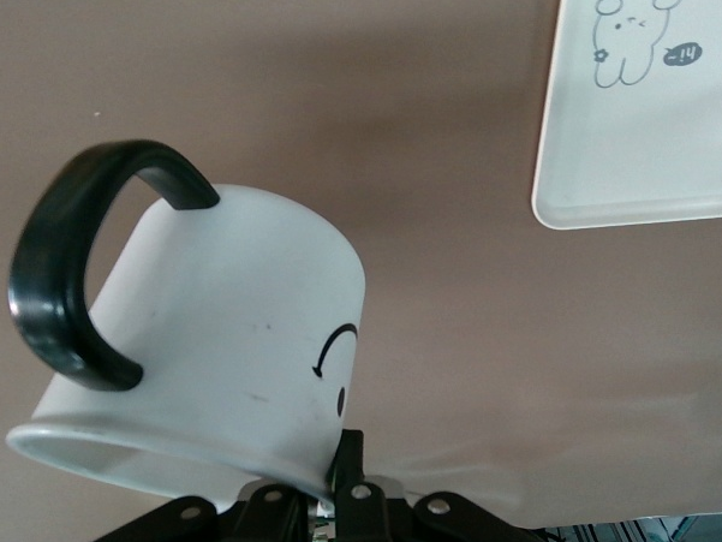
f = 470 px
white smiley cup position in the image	(224, 338)
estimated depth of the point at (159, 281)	12.3 cm.
